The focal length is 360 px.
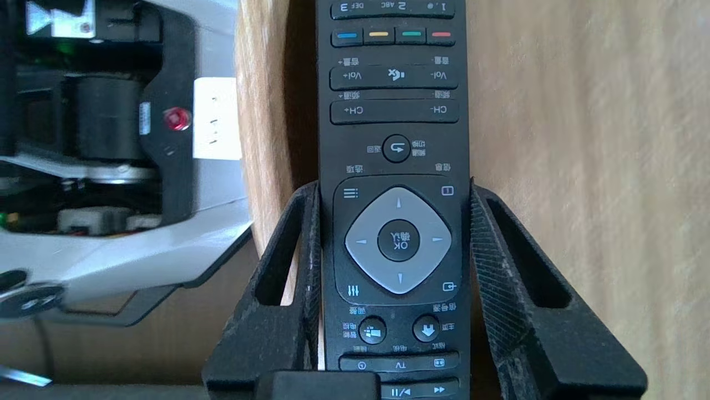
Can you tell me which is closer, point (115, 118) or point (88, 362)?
point (115, 118)

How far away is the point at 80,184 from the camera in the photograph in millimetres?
635

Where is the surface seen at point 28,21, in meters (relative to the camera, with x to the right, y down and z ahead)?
(-0.464, -0.259, 0.500)

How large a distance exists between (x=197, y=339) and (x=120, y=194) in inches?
13.10

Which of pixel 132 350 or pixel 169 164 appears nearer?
pixel 169 164

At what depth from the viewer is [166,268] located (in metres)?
0.502

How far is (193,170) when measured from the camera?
0.476 meters

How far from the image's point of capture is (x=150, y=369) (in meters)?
0.753

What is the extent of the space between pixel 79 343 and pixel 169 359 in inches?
8.49

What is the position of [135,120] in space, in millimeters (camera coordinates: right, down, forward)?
(-330, -125, 528)

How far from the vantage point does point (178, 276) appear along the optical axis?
50.8 centimetres

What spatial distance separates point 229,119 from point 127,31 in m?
0.206

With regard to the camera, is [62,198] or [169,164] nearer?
[169,164]

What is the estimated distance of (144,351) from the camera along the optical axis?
0.755m

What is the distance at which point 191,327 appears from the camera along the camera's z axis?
0.742 metres

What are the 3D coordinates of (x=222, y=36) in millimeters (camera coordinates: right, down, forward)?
(-173, -217, 458)

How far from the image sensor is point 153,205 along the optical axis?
24.45 inches

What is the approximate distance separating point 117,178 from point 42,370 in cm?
58.8

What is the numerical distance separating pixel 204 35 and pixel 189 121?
0.367ft

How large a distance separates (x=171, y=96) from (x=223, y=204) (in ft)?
0.514

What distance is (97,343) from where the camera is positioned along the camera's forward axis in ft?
2.523
